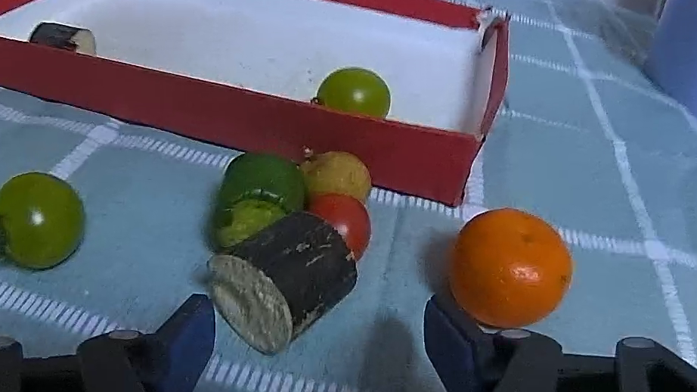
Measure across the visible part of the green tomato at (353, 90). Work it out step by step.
Physical size ~ 3.3 cm
Edge pixels: (320, 85), (390, 97)
Apparent size = sqrt((390 - 320)**2 + (97 - 85)**2) = 71 px
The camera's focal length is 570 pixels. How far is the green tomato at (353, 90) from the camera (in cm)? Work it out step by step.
Depth = focal length * physical size / apparent size = 570 * 3.3 / 71 = 26.5 cm
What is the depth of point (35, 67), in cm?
26.5
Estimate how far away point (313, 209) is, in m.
0.197
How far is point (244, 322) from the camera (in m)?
0.167
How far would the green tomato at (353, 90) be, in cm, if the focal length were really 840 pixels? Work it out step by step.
Depth = focal length * physical size / apparent size = 840 * 3.3 / 71 = 39.0 cm
